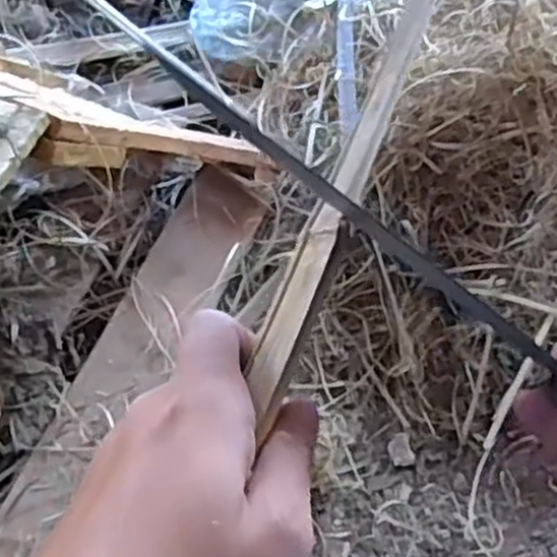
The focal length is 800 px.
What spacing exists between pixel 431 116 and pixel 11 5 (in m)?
0.517

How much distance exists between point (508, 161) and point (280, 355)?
0.570 meters

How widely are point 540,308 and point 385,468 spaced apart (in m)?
0.200

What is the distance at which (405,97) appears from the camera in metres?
0.746

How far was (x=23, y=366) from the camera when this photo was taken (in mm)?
692

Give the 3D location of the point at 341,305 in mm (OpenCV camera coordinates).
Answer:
(58, 24, 739)

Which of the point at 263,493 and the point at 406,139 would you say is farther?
the point at 406,139

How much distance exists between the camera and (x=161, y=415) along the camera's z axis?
0.241 metres

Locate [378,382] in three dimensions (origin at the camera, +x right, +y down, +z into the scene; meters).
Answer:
(0.092, 0.095, 0.743)

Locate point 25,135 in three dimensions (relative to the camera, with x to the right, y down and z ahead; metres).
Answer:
(-0.133, -0.075, 0.415)

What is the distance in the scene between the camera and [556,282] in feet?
2.399

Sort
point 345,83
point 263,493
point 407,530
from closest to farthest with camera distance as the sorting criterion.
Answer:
point 263,493
point 407,530
point 345,83

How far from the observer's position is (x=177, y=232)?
75.1 centimetres

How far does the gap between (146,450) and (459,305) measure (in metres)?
0.576

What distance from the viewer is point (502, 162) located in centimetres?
77.4

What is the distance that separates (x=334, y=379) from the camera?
2.406 feet

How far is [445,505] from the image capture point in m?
0.712

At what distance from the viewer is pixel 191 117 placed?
0.841m

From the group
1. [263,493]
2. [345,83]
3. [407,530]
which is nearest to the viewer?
[263,493]

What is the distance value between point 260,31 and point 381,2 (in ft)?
0.431

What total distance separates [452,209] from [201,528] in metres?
0.621

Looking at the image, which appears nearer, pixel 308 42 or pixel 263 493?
pixel 263 493
